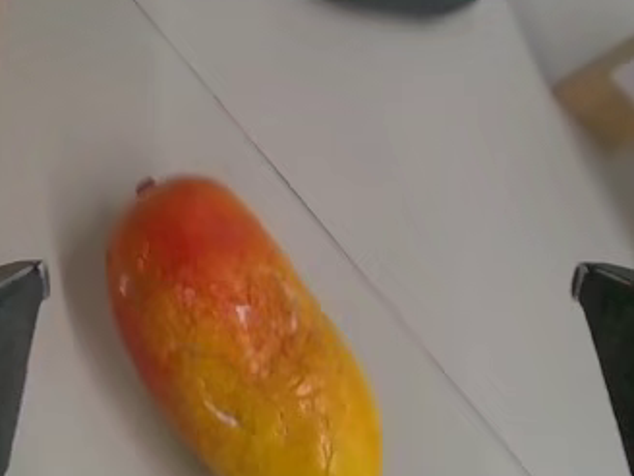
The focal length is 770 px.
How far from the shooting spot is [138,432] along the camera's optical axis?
216 millimetres

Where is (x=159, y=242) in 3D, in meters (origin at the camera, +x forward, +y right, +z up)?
(0.209, -0.043, -0.001)

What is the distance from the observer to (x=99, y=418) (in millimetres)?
210

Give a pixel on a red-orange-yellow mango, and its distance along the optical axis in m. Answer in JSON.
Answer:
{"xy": [242, 364], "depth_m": 0.204}

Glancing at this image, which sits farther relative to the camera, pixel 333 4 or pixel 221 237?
pixel 333 4

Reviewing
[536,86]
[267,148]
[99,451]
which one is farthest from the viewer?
[536,86]

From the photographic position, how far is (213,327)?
0.668ft

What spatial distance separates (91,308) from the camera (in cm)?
22.2

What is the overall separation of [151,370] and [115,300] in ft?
0.073

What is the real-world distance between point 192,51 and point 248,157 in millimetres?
47

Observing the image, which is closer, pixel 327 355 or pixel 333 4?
pixel 327 355

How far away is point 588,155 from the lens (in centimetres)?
43.2

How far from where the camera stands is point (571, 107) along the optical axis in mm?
439

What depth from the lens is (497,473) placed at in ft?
0.981

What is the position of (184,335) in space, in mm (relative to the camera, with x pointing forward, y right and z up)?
(201, -35, -26)

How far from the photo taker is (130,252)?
0.687 ft

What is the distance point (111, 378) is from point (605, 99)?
0.328 meters

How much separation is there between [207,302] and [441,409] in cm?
12.8
